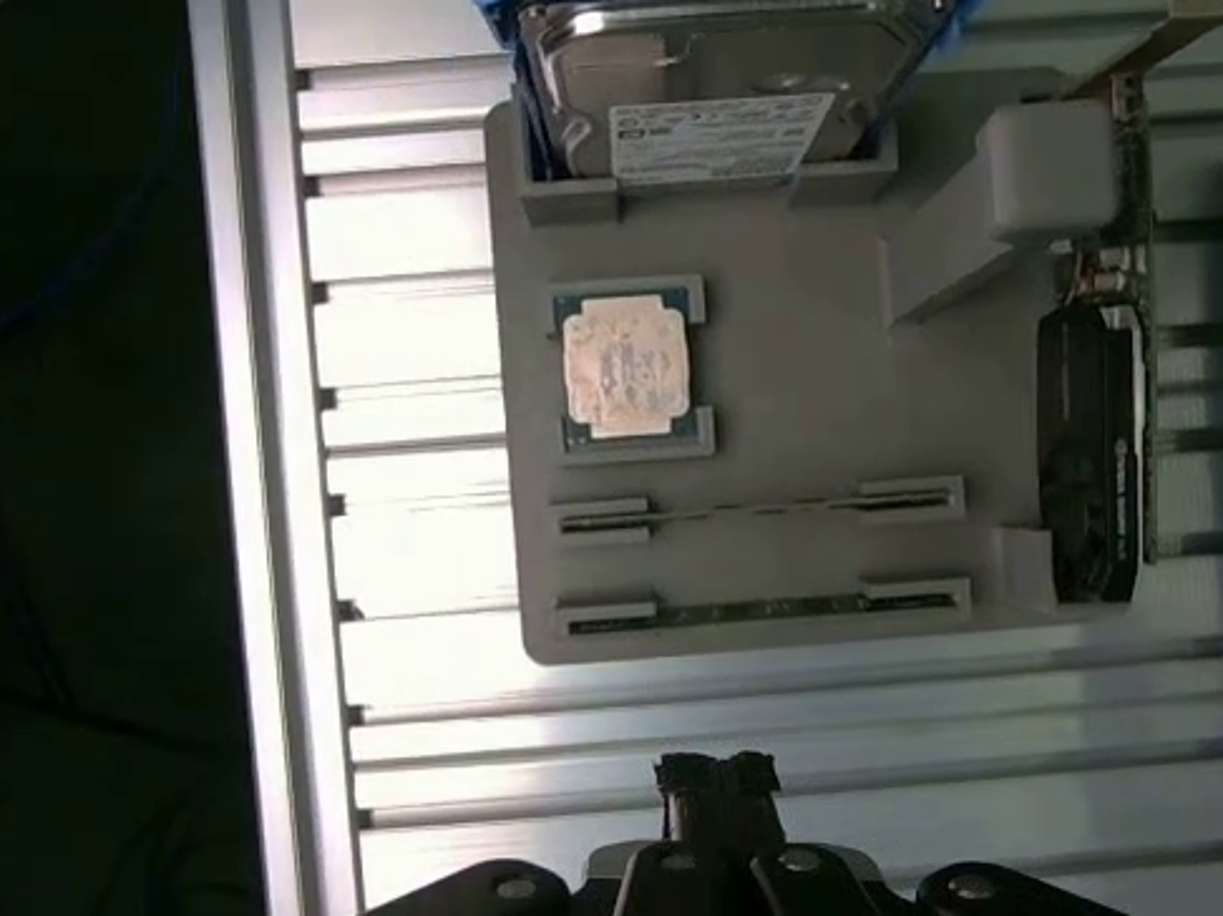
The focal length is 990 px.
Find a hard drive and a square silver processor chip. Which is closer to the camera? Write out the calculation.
Hard drive: pixel (743, 46), depth ≈ 23.5 cm
Square silver processor chip: pixel (625, 356), depth ≈ 34.9 cm
Depths: 23.5 < 34.9
Closer: hard drive
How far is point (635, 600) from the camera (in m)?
0.350
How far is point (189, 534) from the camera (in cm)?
114.9
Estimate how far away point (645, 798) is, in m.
0.374
